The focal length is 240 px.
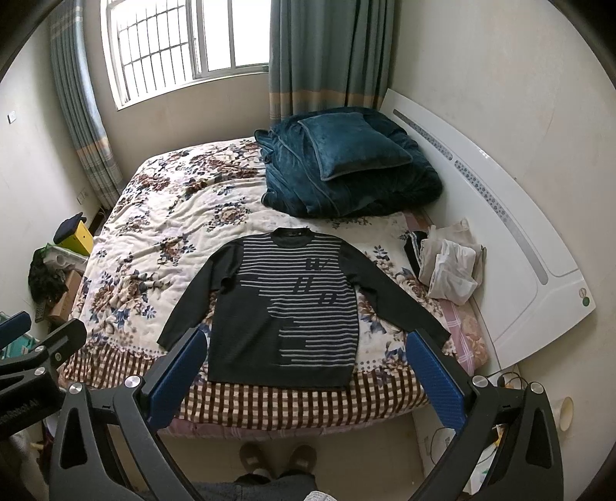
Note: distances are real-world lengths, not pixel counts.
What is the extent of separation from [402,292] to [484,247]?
423mm

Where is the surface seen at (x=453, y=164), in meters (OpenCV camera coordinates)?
(0.709, -0.471, 0.916)

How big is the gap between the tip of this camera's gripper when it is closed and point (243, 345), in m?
0.635

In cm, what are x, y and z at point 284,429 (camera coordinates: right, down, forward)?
(-6.7, 49.2, 56.8)

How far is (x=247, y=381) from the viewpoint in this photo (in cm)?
62.1

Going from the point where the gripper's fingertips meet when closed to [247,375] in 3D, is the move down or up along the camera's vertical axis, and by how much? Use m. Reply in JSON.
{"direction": "down", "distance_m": 0.299}

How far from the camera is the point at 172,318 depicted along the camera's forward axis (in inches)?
28.45

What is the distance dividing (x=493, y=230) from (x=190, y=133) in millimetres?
2127

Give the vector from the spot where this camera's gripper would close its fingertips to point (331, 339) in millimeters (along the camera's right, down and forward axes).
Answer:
(76, 208, 591)

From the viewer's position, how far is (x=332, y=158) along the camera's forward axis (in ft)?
3.016

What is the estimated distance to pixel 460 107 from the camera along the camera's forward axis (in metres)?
0.796

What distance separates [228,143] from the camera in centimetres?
144.7

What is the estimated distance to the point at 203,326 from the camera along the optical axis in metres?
0.725

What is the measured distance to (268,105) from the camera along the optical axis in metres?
1.534

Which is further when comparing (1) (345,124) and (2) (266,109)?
(2) (266,109)

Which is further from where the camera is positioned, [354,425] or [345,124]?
[345,124]

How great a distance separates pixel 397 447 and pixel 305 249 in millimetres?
1082

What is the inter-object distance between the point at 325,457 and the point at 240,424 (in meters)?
0.588

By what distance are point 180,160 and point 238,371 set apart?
1.419 meters

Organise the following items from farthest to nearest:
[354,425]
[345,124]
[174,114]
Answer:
[174,114] → [345,124] → [354,425]

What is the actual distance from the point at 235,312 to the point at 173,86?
1858mm

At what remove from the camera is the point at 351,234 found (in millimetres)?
999

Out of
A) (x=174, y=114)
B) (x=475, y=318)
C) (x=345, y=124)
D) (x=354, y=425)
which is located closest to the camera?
(x=354, y=425)

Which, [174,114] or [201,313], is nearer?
[201,313]

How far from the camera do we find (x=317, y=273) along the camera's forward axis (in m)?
0.871

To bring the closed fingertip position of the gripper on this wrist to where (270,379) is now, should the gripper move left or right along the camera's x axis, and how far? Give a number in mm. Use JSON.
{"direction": "left", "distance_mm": 110}

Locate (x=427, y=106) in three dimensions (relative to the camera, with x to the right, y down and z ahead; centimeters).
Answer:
(70.9, -92.0, 104.5)
